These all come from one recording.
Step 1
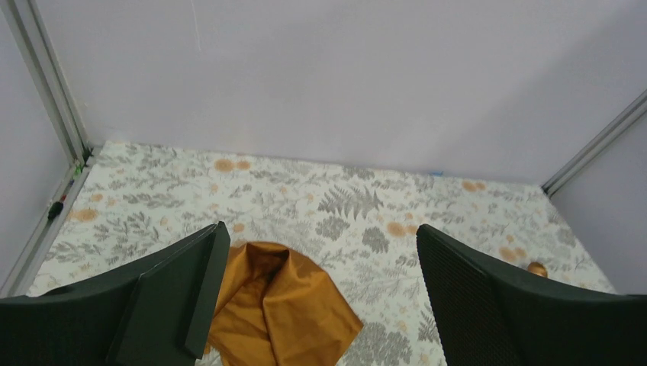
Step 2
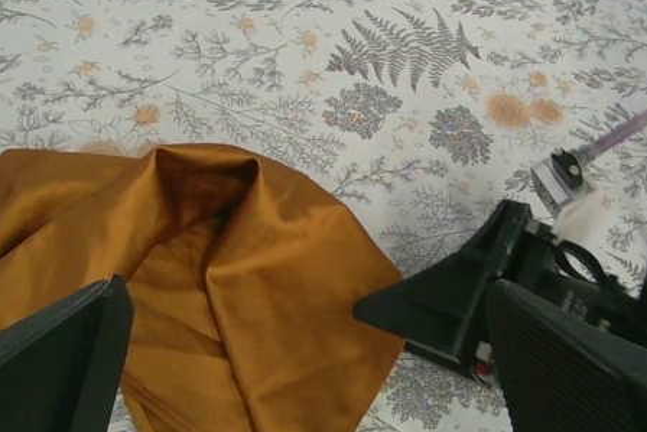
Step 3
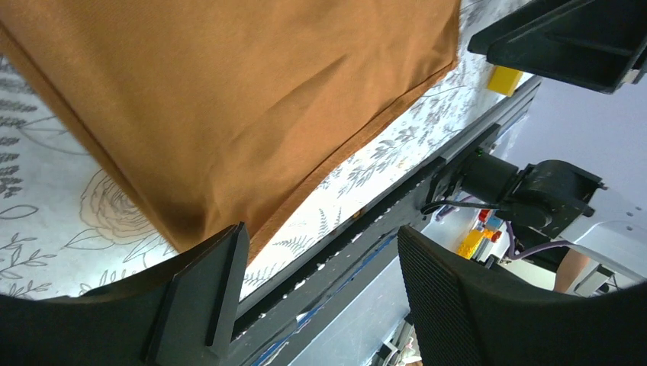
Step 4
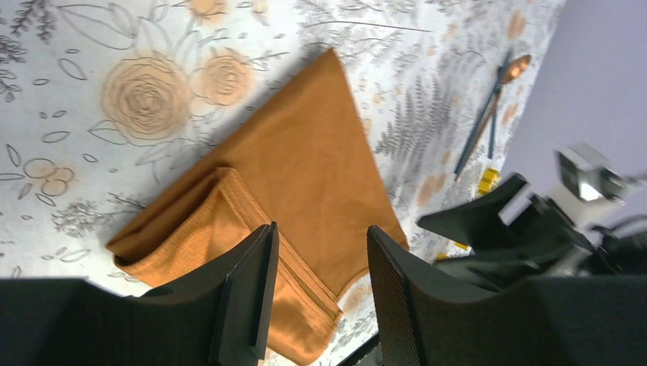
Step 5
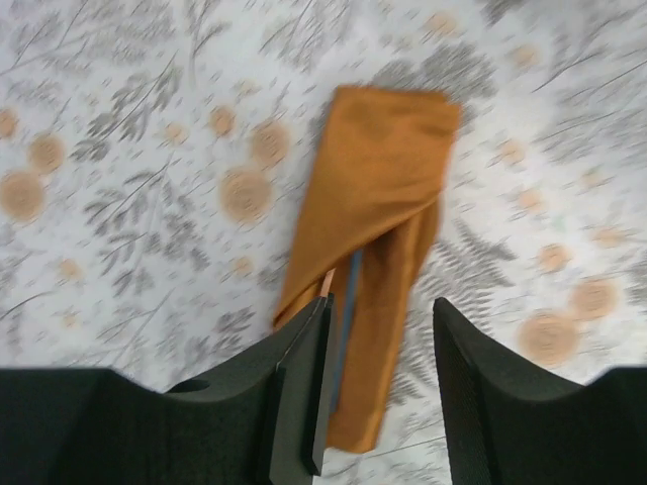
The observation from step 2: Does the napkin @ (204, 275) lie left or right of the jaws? The side of the gripper that the napkin @ (204, 275) is on is the left.
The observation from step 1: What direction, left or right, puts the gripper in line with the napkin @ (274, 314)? To line up with the napkin @ (274, 314), the gripper must shift left.
